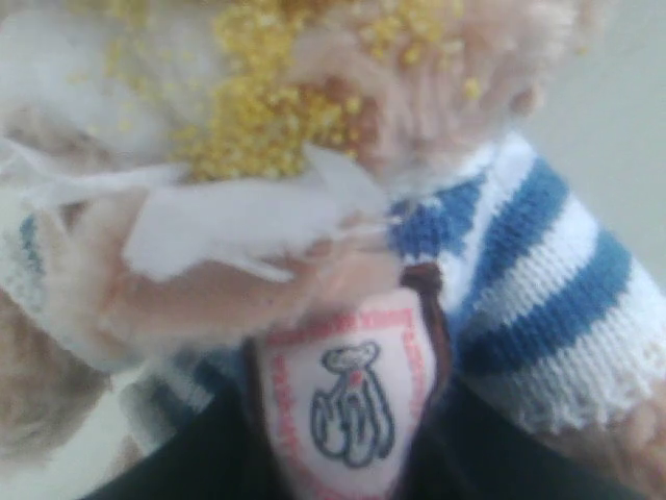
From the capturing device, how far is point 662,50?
187mm

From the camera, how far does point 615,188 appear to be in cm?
21.2

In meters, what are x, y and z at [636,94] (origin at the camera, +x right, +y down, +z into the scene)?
(0.115, -0.050, 0.195)

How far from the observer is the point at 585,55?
191 mm

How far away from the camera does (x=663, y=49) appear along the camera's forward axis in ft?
0.614

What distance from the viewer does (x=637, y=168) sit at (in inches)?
8.17

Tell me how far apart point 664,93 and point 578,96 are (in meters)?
0.031

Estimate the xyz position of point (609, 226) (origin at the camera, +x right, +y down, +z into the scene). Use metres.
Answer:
(0.118, 0.000, 0.219)

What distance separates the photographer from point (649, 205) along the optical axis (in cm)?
21.4

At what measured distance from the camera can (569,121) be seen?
202mm

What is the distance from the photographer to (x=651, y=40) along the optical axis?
0.186 m
